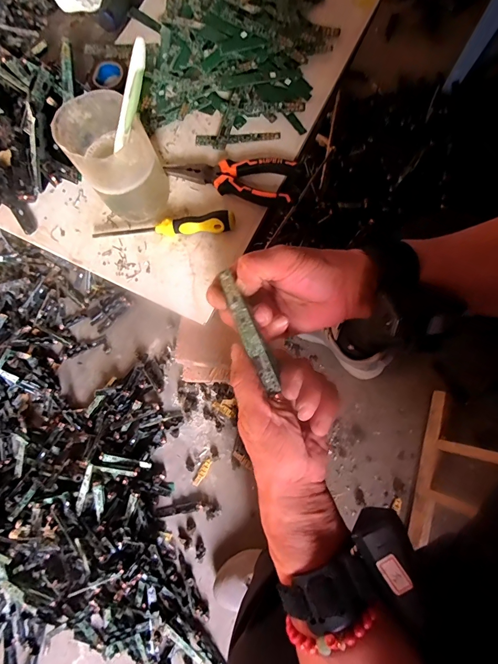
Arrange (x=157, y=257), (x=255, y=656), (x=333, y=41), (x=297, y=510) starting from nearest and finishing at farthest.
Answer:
(x=297, y=510), (x=255, y=656), (x=157, y=257), (x=333, y=41)

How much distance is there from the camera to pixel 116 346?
817 mm

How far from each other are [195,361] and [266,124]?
0.448 metres

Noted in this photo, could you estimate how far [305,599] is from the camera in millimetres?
231

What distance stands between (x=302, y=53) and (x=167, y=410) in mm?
662

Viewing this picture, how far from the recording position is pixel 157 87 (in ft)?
1.411

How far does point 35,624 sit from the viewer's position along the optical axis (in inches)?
26.29

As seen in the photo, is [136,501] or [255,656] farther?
[136,501]

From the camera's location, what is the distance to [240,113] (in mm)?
411

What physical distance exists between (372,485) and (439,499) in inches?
4.76

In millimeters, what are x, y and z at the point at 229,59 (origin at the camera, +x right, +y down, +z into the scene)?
(-23, -326, 418)

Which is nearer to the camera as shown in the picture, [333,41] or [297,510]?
[297,510]

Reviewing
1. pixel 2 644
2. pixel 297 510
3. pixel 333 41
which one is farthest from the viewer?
pixel 2 644

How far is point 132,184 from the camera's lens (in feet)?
1.092

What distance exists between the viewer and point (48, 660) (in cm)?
66.0

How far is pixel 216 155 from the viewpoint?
405 mm

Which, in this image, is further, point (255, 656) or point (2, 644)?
point (2, 644)

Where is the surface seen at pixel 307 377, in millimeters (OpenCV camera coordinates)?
(43, 34, 258)

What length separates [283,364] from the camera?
0.842 ft

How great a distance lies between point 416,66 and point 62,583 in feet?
4.576

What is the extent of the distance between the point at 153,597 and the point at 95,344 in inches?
20.68

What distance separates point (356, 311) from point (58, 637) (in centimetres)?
82.4

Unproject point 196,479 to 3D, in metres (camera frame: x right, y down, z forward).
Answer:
(-0.110, 0.307, 0.726)
